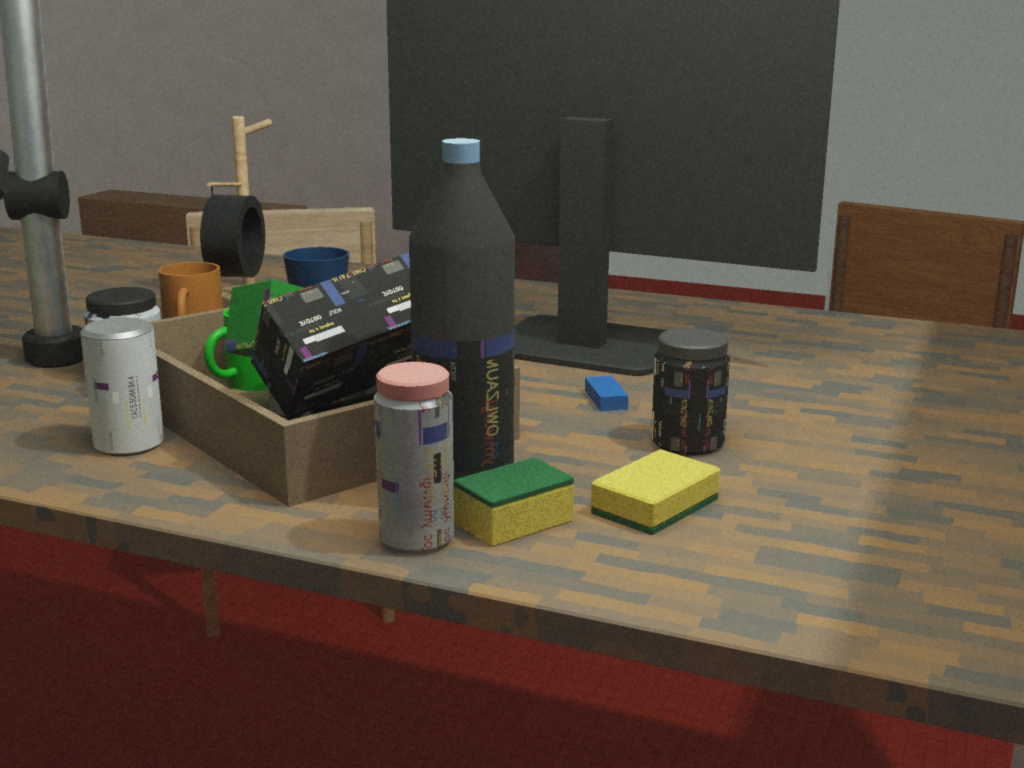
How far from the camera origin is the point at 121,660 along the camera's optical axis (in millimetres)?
2545

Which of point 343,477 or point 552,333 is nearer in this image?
point 343,477

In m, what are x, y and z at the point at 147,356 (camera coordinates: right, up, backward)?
(-0.344, 0.026, -1.152)

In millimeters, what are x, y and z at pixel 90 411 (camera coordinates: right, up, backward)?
(-402, -26, -1164)

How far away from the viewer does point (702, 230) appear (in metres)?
1.401

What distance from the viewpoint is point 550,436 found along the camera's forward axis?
1.221 metres

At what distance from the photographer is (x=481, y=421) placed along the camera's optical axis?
102.1 centimetres

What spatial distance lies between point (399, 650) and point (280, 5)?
332.7 cm

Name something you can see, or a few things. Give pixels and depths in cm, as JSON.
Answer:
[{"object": "can", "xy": [122, 386], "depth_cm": 114.2}]

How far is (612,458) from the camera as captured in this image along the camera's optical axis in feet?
3.828

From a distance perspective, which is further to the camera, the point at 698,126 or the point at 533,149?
the point at 533,149

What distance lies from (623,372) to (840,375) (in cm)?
25.1

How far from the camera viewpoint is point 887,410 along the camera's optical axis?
1.298 m

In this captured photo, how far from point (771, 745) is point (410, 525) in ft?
5.041

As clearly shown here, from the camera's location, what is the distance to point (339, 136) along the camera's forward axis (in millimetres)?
5471

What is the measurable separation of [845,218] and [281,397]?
6.803 ft

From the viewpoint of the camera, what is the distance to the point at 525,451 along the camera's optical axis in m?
1.183

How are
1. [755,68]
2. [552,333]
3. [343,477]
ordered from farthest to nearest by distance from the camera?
1. [552,333]
2. [755,68]
3. [343,477]
